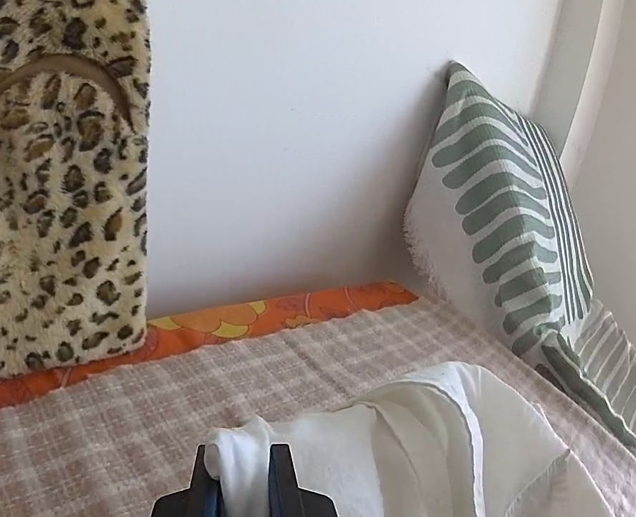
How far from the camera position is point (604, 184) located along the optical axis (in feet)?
4.235

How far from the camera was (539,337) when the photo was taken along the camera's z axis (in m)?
0.634

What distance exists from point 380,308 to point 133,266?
1.221 feet

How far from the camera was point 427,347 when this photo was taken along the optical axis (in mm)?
554

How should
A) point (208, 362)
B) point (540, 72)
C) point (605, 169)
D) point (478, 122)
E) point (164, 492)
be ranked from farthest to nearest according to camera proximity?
point (605, 169) → point (540, 72) → point (478, 122) → point (208, 362) → point (164, 492)

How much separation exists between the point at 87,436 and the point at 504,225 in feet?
2.191

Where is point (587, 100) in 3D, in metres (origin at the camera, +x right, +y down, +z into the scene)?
(0.812, -0.504, 1.080)

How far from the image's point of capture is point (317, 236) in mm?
650

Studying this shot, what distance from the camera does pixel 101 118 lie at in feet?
0.985

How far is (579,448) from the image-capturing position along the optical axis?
462 millimetres

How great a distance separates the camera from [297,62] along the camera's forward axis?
49.5 centimetres

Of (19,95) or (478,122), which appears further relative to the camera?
(478,122)

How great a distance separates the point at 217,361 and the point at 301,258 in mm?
282

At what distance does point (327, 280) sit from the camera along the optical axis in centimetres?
71.1

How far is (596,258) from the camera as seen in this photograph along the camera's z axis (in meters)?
1.299

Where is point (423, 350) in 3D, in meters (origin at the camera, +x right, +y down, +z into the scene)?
(0.135, 0.112, 0.540)

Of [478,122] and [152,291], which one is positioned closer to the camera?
[152,291]

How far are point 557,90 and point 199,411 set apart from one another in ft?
4.015

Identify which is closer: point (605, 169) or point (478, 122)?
point (478, 122)

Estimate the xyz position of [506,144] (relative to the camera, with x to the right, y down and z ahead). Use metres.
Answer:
(0.342, -0.215, 0.729)

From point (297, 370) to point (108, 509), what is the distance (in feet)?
0.767

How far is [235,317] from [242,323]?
13 millimetres

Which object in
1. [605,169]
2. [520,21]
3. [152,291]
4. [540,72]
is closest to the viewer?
[152,291]
